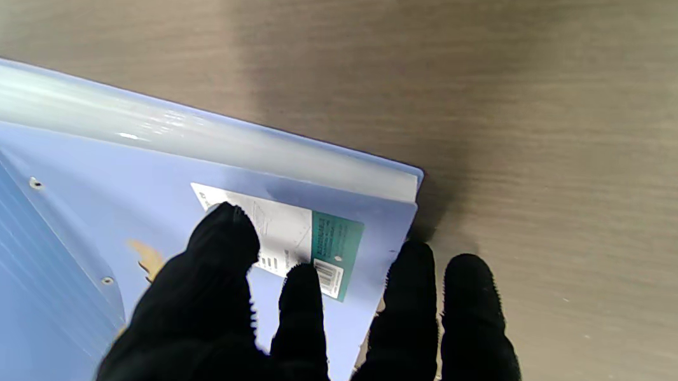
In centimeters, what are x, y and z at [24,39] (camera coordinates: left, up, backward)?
(15.7, 7.6, -15.7)

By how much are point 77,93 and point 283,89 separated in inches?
4.58

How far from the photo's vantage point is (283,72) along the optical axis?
0.411ft

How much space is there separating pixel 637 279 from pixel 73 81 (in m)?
0.262

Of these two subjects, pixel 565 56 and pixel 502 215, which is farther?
pixel 502 215

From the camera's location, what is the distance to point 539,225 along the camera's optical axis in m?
0.136

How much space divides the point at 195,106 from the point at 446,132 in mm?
105

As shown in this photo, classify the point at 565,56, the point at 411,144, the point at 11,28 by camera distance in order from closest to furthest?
1. the point at 565,56
2. the point at 411,144
3. the point at 11,28

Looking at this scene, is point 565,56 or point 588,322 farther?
point 588,322

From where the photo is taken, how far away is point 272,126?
0.139 meters

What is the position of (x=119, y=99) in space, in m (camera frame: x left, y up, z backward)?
(0.108, 0.045, -0.161)

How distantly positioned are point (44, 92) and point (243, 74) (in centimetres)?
11.9

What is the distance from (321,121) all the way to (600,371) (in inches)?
7.30

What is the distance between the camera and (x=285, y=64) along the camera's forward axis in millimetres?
123

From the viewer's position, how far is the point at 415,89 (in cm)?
11.5

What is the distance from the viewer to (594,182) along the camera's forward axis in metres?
0.118

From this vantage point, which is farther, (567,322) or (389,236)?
(567,322)

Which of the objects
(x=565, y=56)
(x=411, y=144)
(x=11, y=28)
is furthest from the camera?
(x=11, y=28)

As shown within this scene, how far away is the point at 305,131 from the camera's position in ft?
0.447

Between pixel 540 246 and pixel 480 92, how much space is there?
0.230ft

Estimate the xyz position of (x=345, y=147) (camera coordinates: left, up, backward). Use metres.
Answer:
(-0.002, 0.016, -0.134)

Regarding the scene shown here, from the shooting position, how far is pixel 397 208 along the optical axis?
128 millimetres

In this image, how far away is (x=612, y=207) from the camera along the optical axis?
0.400 feet
